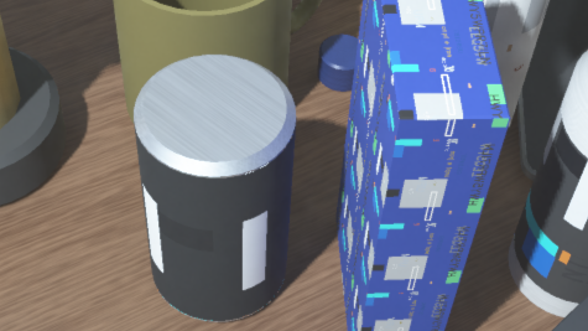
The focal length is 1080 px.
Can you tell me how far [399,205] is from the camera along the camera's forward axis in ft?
1.309

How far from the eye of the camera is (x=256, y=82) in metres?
0.456

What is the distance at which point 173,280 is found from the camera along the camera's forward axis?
1.643 feet

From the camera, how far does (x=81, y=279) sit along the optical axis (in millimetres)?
535

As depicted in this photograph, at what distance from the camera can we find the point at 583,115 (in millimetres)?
439

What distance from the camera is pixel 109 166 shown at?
1.898 feet

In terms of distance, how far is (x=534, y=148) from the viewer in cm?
58.9

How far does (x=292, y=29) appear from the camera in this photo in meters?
0.611

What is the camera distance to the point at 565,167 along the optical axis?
1.524ft
